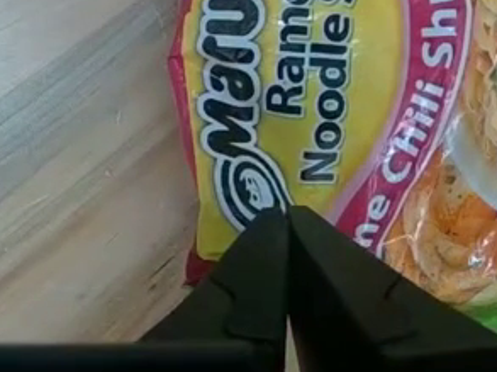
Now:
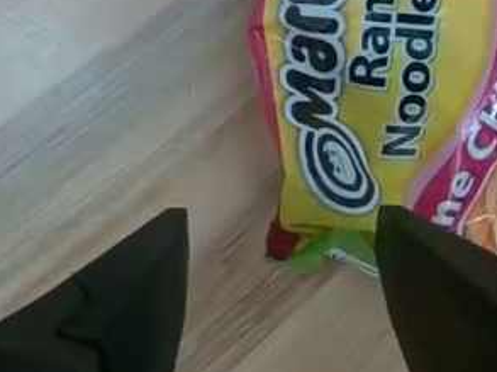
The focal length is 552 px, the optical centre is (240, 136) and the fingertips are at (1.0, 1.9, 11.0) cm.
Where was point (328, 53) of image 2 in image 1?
[245, 82]
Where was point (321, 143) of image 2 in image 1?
[238, 171]
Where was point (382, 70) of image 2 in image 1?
[297, 98]
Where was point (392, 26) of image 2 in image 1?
[306, 55]
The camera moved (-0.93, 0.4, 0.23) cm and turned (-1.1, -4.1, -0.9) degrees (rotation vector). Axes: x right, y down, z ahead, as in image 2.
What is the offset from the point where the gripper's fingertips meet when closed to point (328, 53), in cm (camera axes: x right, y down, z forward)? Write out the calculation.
Match in image 1: (245, 82)
Lens distortion: small
Without the rotation = (245, 82) rotated by (1.1, 4.1, 0.9) degrees = (286, 71)
Parallax in x = 286 - 328 = -42 px
Pixels from centre = 286 - 240 = 46 px
Depth = (focal length × move right - pixels from centre × move ahead) / parallax = (552 × (-0.93) - 46 × 0.23) / (-42) = (-513.36 - 10.58) / (-42) = -523.94 / (-42) = 12.5 cm
Right of the camera = (x - centre x) × depth / focal length = (328 - 240) × 12.5 / 552 = 2.0 cm
Down from the camera = (y - centre y) × depth / focal length = (53 - 136) × 12.5 / 552 = -1.9 cm
From the fingertips = (right, down, depth) - fingertips = (2.0, -1.9, 12.5) - (1.0, 1.9, 11.0) = (1.0, -3.8, 1.5) cm
Between the fingers? no
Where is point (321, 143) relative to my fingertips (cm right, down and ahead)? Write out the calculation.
Match in image 1: (238, 171)
Lens distortion: small
Without the rotation = (238, 171) rotated by (1.1, 4.1, 0.9) degrees = (277, 161)
Parallax in x = 277 - 321 = -44 px
Pixels from centre = 277 - 240 = 37 px
Depth = (focal length × move right - pixels from centre × move ahead) / parallax = (552 × (-0.93) - 37 × 0.23) / (-44) = (-513.36 - 8.51) / (-44) = -521.87 / (-44) = 11.9 cm
Right of the camera = (x - centre x) × depth / focal length = (321 - 240) × 11.9 / 552 = 1.7 cm
Down from the camera = (y - centre y) × depth / focal length = (143 - 136) × 11.9 / 552 = 0.2 cm
From the fingertips = (right, down, depth) - fingertips = (1.7, 0.2, 11.9) - (1.0, 1.9, 11.0) = (0.7, -1.7, 0.9) cm
Between the fingers? maybe
